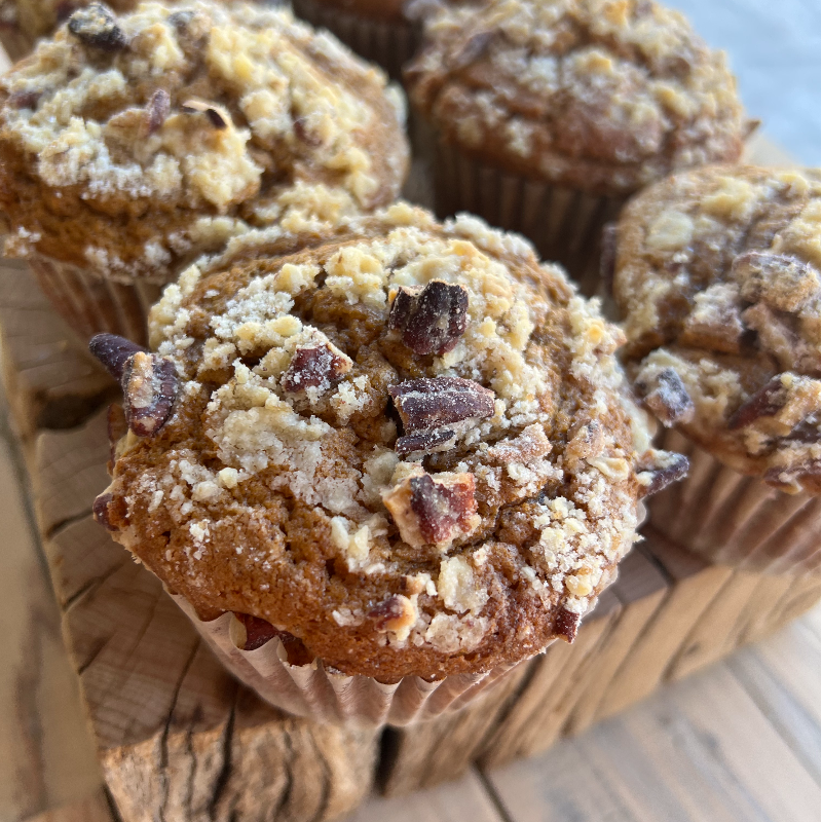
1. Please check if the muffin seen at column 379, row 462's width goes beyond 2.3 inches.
yes
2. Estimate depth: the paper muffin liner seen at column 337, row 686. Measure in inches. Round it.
6 inches
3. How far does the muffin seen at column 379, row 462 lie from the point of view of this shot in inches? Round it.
6 inches
